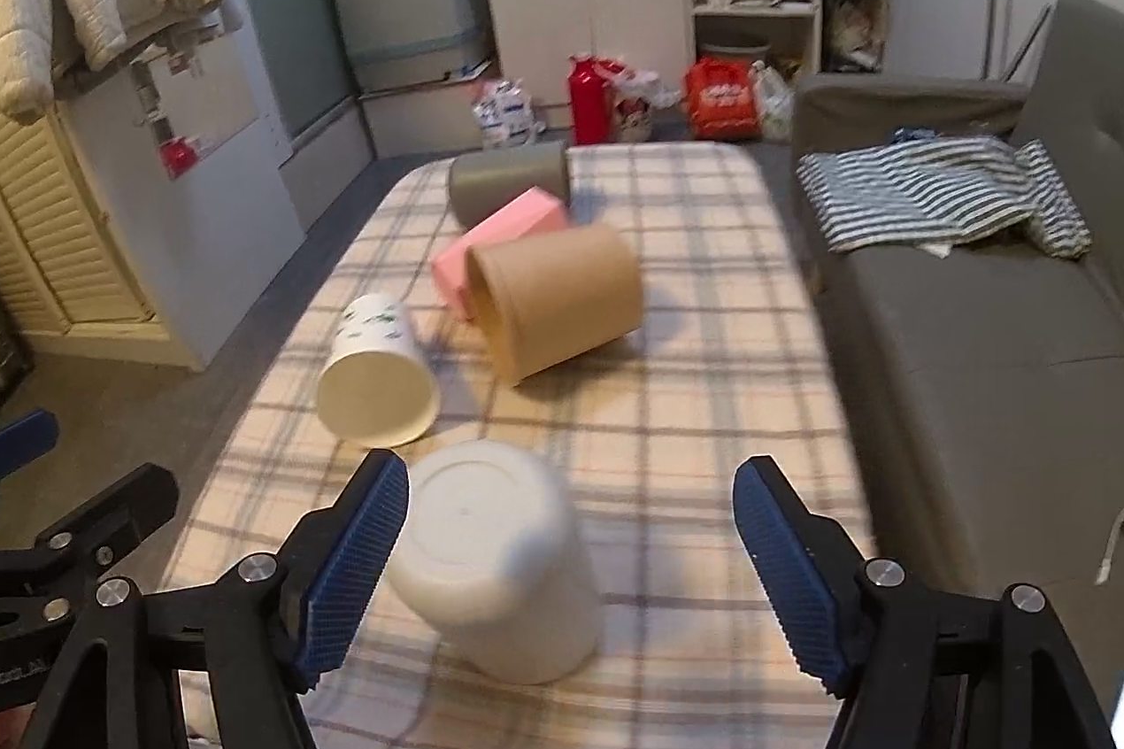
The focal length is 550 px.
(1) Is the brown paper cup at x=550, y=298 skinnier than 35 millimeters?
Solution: nope
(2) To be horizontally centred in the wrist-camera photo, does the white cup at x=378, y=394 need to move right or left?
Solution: right
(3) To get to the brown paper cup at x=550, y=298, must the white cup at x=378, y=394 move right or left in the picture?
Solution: right
